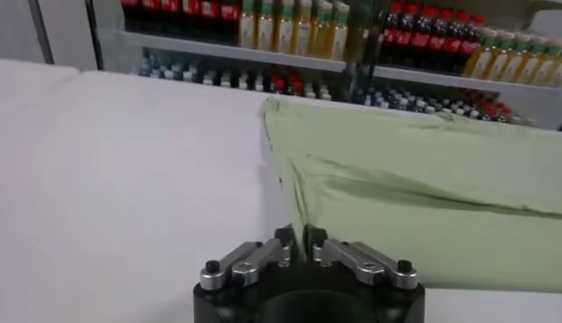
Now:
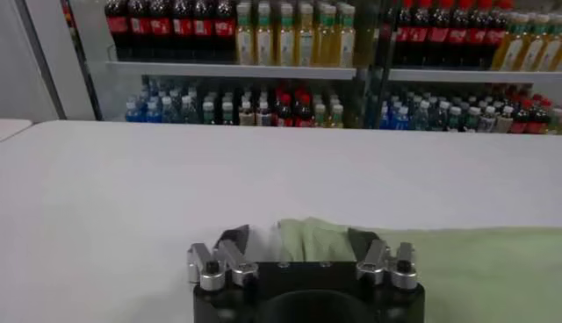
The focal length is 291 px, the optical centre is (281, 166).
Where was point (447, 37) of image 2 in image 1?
[427, 42]
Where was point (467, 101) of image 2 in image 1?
[441, 102]
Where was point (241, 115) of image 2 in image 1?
hidden
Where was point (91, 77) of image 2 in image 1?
[100, 44]
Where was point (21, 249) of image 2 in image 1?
[109, 147]
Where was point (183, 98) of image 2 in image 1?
[185, 74]
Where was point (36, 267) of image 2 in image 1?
[122, 157]
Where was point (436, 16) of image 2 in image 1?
[420, 22]
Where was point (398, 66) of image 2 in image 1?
[382, 64]
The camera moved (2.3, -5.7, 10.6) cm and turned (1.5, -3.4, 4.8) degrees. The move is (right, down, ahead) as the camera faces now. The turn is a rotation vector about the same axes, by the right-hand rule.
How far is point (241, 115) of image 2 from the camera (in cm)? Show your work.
Match in image 1: hidden, so can't triangulate
Estimated depth ≈ 113.5 cm
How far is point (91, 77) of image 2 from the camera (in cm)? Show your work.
Match in image 1: (100, 44)
Lens distortion: small
With the camera's turn undone = (100, 44) rotated by (-1.5, 3.4, -4.8) degrees = (116, 71)
Shift in x = 116 - 91 = 25 px
Pixels from centre = 116 - 281 = -165 px
Depth = (focal length · move right - pixels from centre · move ahead) / shift = (291 · 2.3 - (-165) · 10.6) / 25 = (669.3 - (-1749)) / 25 = 2418.3 / 25 = 96.7 cm
